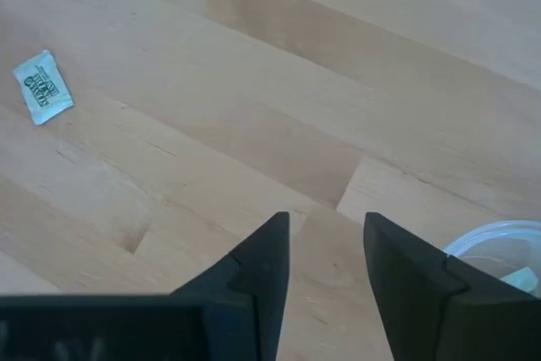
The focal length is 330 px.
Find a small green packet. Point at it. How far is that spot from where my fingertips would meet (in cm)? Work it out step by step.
Where the fingertips would meet: pixel (331, 233), depth ≈ 10.9 cm
Small green packet: pixel (45, 90), depth ≈ 27.2 cm
Forward = object depth − fingertip depth = 27.2 − 10.9 = 16.3 cm
Right of the fingertips ≈ -22.2 cm
Down from the fingertips ≈ -9.1 cm
Total distance = √(forward² + right² + down²) = √(16.3² + (-22.2)² + (-9.1)²) = 29.0 cm
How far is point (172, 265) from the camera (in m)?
0.234
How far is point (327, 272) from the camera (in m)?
0.223
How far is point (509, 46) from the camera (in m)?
0.243
